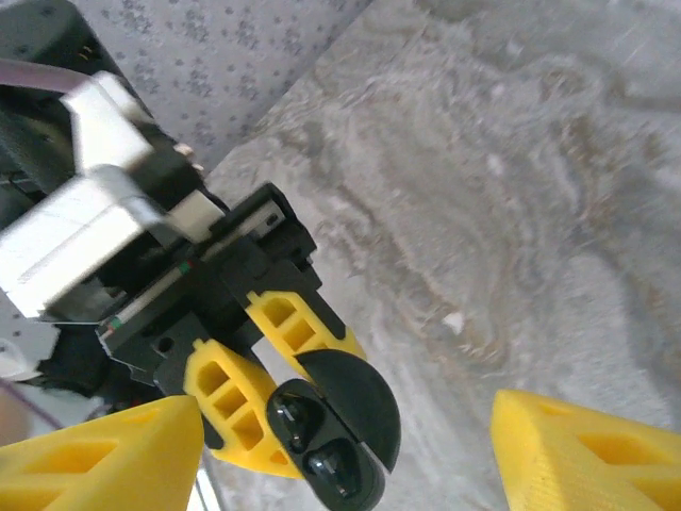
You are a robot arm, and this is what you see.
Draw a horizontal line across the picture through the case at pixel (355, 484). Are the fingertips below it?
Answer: No.
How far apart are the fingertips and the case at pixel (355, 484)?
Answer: 0.047 metres.
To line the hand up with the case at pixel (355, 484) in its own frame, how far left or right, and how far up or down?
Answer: 0.003 metres right, then 0.045 metres down.
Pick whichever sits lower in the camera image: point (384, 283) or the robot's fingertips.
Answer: The robot's fingertips.
